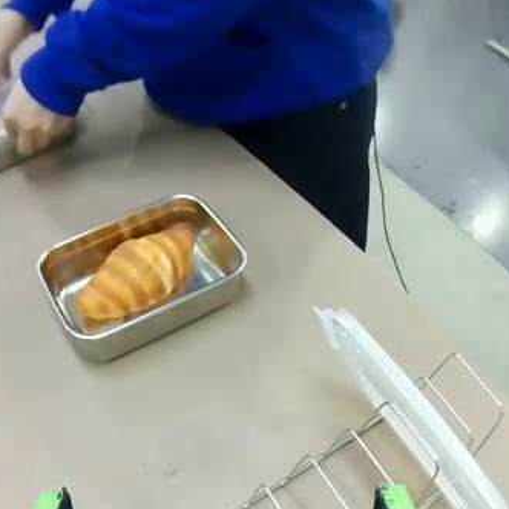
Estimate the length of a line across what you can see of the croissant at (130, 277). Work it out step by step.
Actual size ~ 12.9 cm
Edge pixels: (77, 302), (191, 250)
Size in the image = sqrt((191 - 77)**2 + (302 - 250)**2) = 125 px
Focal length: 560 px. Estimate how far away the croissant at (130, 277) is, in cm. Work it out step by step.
Depth = focal length * actual size / size in the image = 560 * 12.9 / 125 = 57.8 cm
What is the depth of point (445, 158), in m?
2.021
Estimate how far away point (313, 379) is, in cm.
50.7
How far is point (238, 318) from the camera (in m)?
0.549
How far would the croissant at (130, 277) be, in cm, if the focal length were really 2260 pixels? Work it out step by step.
Depth = focal length * actual size / size in the image = 2260 * 12.9 / 125 = 233.2 cm
